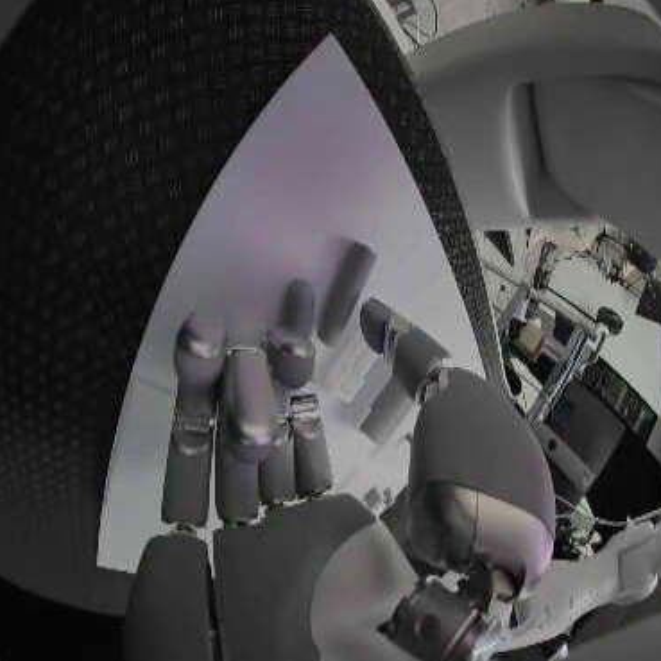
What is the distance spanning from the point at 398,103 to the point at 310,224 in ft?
0.266

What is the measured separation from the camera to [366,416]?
0.180 m

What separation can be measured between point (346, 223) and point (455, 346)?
16.9 cm

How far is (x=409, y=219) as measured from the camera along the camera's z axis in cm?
14.7

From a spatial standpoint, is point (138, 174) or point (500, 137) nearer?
point (138, 174)

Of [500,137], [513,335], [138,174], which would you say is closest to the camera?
[138,174]

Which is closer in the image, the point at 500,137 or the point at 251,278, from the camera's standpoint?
the point at 251,278

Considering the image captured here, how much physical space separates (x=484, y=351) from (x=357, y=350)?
0.783 ft

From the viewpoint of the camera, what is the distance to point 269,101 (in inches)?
3.76

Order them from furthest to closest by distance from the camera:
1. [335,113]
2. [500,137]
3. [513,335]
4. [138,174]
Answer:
[513,335], [500,137], [335,113], [138,174]

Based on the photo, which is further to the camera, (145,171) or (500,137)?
(500,137)

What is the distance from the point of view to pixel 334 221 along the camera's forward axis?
0.126 meters

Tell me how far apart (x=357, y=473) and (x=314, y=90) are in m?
0.265

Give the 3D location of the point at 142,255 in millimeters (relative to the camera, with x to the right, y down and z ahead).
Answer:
(-88, -30, 92)

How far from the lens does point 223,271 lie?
0.362ft

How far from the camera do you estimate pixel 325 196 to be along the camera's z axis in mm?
119

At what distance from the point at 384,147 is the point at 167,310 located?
0.442 ft

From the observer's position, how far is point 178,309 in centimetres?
10.6

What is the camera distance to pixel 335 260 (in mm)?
136

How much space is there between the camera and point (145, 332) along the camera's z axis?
0.102 m

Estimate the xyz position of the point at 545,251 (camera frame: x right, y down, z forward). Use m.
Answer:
(1.973, -0.634, 1.673)

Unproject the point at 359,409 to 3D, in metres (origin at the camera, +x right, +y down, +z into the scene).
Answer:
(0.022, 0.048, 0.179)

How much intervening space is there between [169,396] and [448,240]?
0.214 m
